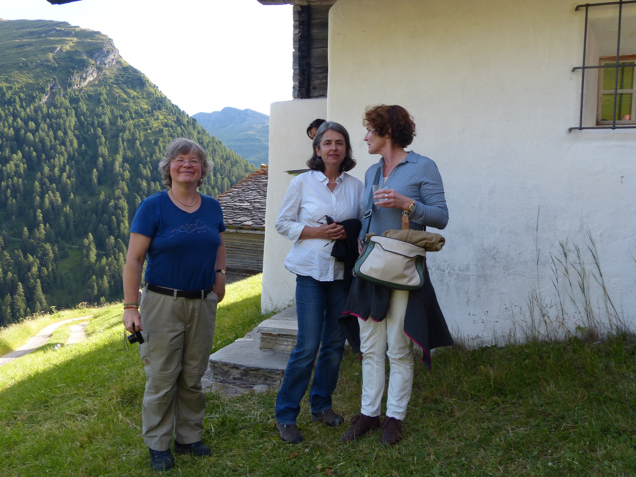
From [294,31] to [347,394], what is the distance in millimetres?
5439

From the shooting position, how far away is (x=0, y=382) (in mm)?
7387

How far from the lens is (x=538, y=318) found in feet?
12.3

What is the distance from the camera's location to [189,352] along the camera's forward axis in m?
2.69

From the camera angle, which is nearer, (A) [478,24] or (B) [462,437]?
(B) [462,437]

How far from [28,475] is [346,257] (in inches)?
96.8

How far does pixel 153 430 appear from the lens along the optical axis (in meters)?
2.66

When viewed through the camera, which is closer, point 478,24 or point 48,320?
point 478,24

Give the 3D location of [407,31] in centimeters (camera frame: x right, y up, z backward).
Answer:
(76, 176, -402)

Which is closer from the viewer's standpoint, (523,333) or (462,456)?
(462,456)

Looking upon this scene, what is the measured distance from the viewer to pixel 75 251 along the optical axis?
259 ft

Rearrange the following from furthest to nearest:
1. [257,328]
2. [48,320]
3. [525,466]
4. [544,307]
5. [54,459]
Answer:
[48,320] > [257,328] > [544,307] > [54,459] > [525,466]

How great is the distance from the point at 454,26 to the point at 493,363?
8.90 feet

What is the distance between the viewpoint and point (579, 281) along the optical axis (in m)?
3.65

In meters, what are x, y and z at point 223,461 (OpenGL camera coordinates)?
(-0.55, -1.30, -2.74)

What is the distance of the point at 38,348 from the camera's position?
19.2m

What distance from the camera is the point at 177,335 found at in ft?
8.48

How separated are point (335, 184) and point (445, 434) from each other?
1605mm

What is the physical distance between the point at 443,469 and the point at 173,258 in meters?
1.79

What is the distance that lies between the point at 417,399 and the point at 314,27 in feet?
18.2

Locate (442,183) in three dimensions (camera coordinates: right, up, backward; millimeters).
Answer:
(662, 293, -2514)

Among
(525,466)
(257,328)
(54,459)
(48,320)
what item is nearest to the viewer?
(525,466)

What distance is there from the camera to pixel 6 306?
64.1m
